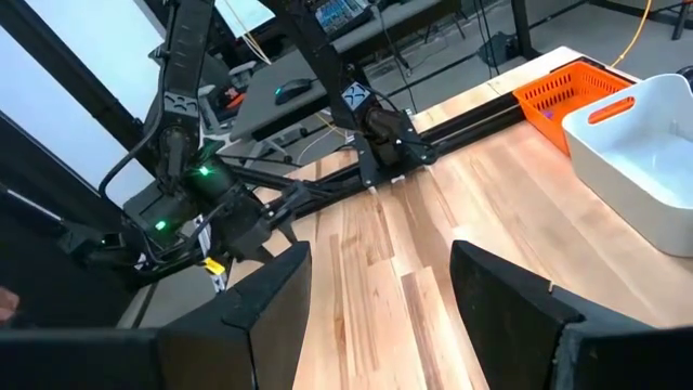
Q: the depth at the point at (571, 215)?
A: approximately 17.0 in
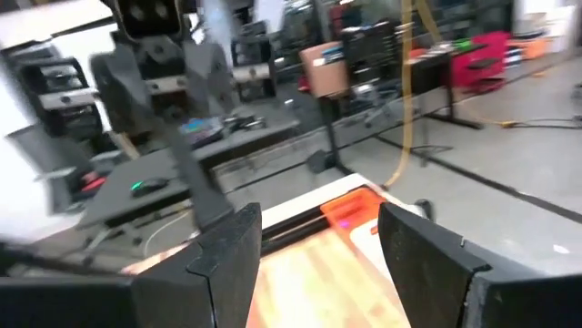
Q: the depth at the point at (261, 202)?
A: approximately 102.5 in
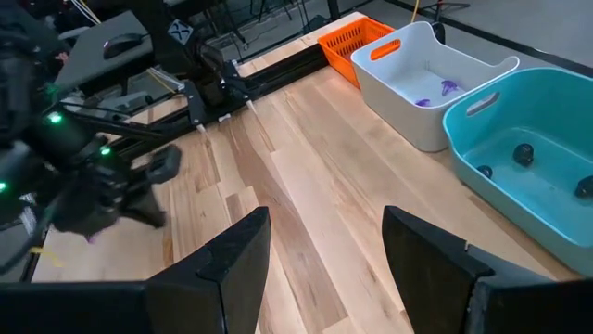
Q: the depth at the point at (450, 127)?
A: approximately 12.9 in
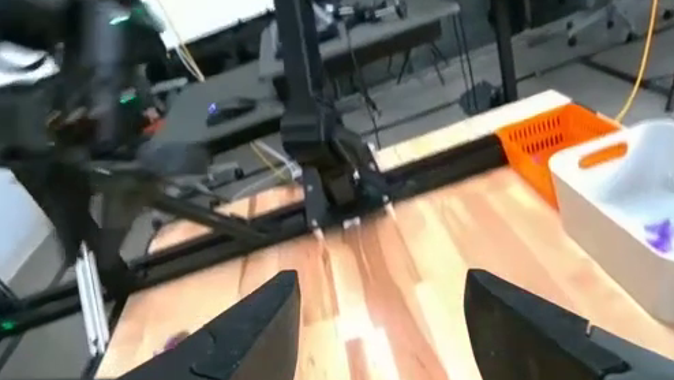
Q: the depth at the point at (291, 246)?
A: approximately 25.1 in
